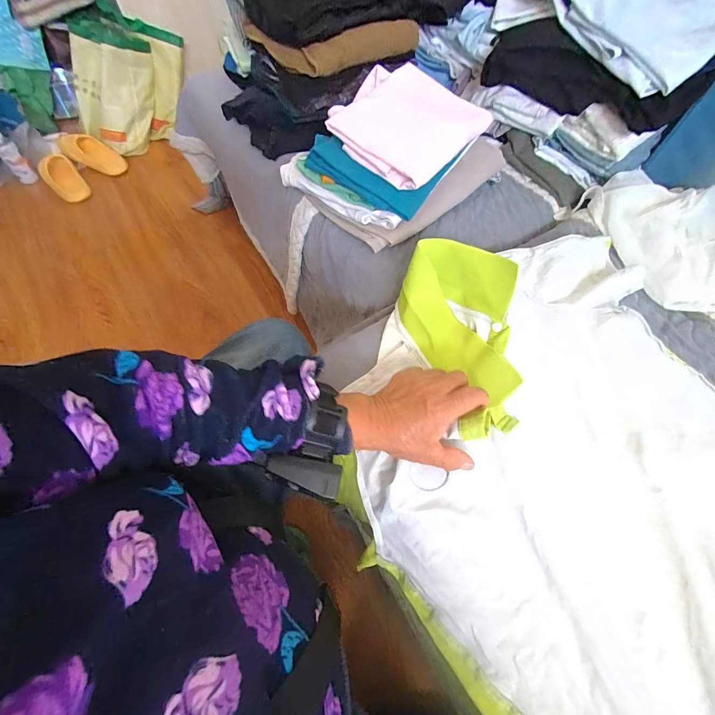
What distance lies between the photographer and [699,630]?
0.315 meters

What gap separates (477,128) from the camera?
552mm

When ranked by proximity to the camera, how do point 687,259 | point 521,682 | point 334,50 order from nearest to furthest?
point 521,682, point 687,259, point 334,50

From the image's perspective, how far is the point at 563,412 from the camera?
41.7cm

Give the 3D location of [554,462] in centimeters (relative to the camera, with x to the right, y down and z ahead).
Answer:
(21.3, 11.3, 38.7)

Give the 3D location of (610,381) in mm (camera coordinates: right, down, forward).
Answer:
(306, 29, 431)

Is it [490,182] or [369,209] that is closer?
[369,209]

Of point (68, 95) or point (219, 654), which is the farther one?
point (68, 95)

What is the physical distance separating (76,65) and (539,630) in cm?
223.9

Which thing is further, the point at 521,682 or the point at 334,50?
the point at 334,50

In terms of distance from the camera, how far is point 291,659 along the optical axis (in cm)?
24.4

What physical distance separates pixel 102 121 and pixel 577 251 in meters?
1.814

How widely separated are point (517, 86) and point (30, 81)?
1.926 meters

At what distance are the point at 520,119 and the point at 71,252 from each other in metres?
1.304

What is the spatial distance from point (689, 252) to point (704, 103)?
0.258 metres

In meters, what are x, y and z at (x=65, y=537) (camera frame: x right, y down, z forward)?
(-0.147, 0.091, 0.180)

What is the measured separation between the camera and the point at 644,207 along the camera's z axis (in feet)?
1.795

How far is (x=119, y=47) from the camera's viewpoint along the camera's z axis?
4.502 ft

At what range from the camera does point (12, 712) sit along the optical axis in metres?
0.127

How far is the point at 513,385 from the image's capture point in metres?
0.394

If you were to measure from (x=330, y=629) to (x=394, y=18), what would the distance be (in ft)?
2.992

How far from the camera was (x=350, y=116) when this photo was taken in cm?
55.1

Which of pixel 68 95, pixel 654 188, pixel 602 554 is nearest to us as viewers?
pixel 602 554
